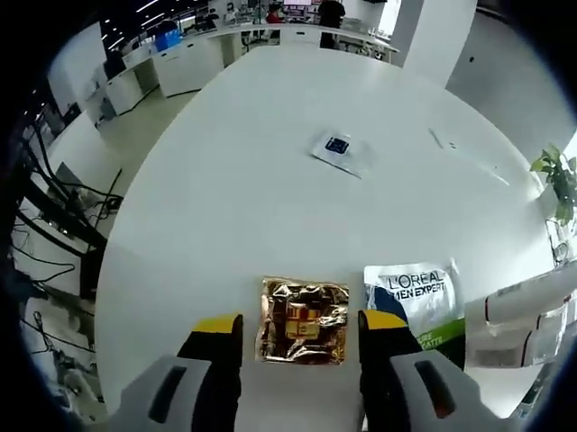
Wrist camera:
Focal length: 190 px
Euclidean distance the gold foil sachet at (304, 320) to the white table at (242, 188) - 5.0 in
further back: the gold foil sachet at (304, 320) or the white table at (242, 188) - The white table
distance between the point at (307, 323) and the point at (288, 347) - 0.9 in
the point at (151, 127) depth value - 53.3 in
the point at (271, 303) depth - 4.8 in
camera-to-point at (328, 288) distance - 5.1 in
depth to the point at (288, 347) - 4.3 in
Euclidean the point at (151, 127)–the point at (154, 317) - 86.4 in
